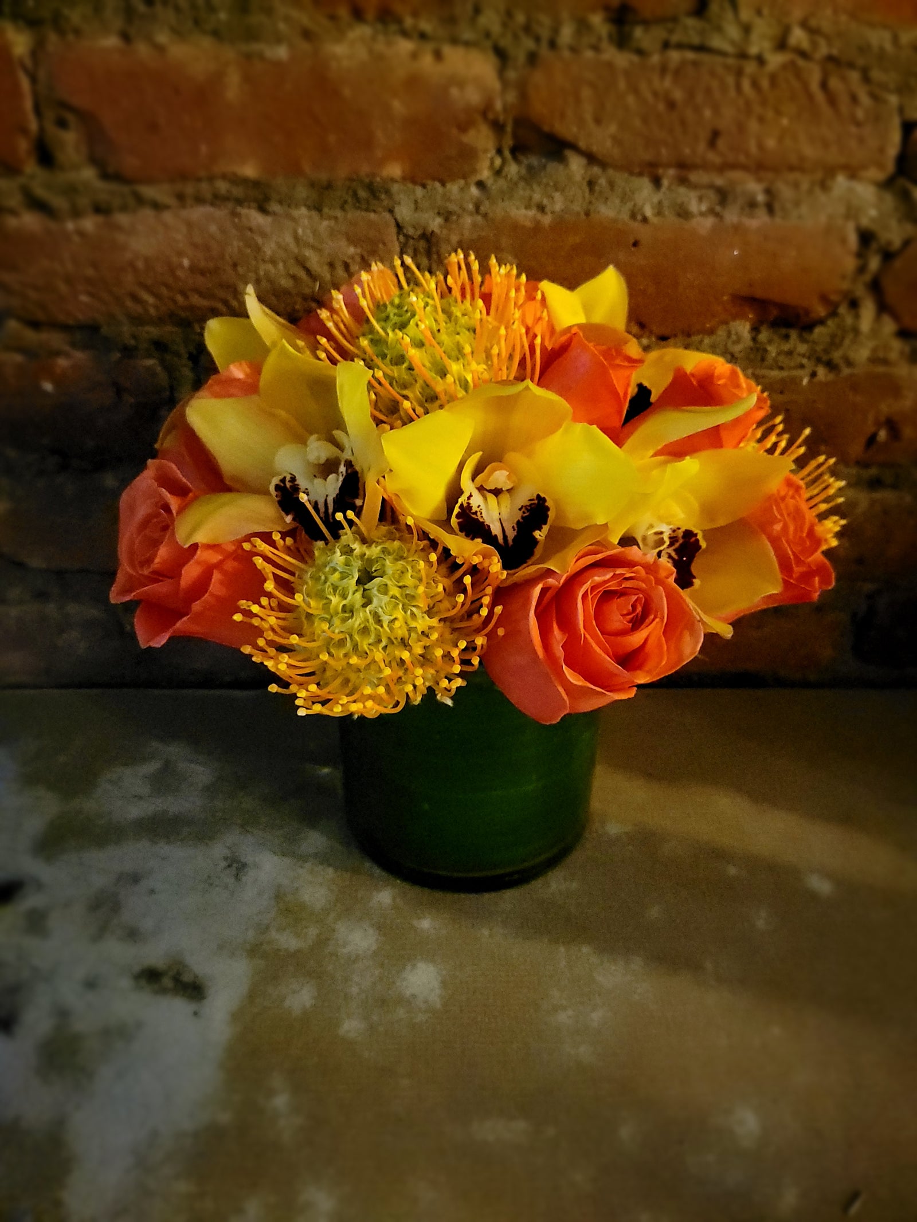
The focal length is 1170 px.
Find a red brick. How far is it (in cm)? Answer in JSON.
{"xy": [281, 107], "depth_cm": 56.1}
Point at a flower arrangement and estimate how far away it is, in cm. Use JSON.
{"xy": [469, 496], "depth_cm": 43.9}
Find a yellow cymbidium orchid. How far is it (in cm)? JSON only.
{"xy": [509, 475], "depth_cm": 44.2}
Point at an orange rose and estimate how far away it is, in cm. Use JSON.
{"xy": [174, 566], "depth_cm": 46.0}
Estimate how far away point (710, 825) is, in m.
0.573
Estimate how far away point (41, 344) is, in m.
0.603
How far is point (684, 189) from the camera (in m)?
0.592
